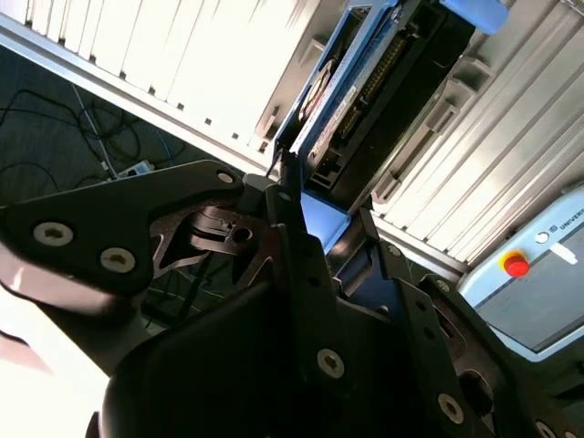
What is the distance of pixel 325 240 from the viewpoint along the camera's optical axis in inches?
5.54

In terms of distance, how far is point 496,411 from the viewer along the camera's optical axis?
8.8cm

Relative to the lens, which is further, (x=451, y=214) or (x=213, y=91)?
(x=451, y=214)

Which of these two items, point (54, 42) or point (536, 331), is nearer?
point (54, 42)

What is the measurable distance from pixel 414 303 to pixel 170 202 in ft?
0.226

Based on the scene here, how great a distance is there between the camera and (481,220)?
1.710 feet

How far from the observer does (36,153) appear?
1389 millimetres

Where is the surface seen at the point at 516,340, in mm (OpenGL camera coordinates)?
(376, -205, -593)

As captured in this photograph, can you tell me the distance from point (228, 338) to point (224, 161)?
44.6 cm

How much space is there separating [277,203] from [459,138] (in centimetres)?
42.9

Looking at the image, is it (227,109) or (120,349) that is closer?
(120,349)

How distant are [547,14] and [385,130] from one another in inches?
16.03

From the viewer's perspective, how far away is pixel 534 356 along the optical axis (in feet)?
1.990

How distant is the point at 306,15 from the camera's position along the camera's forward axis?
40.6cm

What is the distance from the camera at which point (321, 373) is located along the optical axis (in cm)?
6.4

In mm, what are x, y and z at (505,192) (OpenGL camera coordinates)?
(300, 34, -499)

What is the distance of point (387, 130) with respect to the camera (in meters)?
0.131
